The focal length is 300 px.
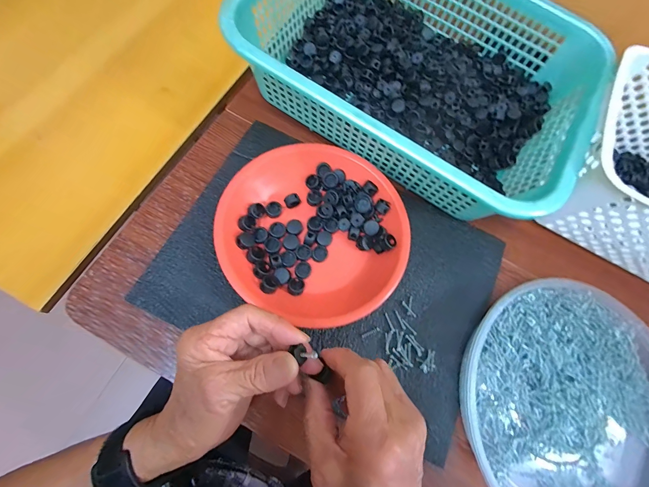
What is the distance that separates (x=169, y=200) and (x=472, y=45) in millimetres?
450

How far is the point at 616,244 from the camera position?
13.26 inches

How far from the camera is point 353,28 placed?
1.332 feet

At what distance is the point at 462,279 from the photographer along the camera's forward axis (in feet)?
1.114

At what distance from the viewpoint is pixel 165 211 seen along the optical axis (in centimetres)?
32.9

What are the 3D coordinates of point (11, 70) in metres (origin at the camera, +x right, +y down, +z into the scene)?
(-0.410, -0.227, 0.397)

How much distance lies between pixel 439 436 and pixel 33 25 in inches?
28.73

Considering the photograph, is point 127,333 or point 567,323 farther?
point 567,323

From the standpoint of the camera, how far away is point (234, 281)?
28.7cm

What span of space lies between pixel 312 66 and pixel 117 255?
0.319 meters

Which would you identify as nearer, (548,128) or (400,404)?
(400,404)

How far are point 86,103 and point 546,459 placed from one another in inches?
26.23

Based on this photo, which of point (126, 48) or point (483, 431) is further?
point (126, 48)

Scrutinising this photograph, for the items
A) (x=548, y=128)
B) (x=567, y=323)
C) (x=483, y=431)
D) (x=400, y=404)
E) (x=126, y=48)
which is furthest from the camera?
(x=126, y=48)

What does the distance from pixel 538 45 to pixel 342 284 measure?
403 mm

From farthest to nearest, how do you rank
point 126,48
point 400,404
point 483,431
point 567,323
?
point 126,48 → point 567,323 → point 483,431 → point 400,404

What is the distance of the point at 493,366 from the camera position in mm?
305

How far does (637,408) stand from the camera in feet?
1.043

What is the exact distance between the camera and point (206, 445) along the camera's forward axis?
8.25 inches

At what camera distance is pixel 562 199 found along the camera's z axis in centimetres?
28.0

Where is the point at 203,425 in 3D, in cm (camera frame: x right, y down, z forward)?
(-7.9, 11.9, 19.8)

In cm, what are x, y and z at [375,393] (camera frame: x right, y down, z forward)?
(3.1, 9.1, 18.4)

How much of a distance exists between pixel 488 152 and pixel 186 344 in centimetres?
39.0
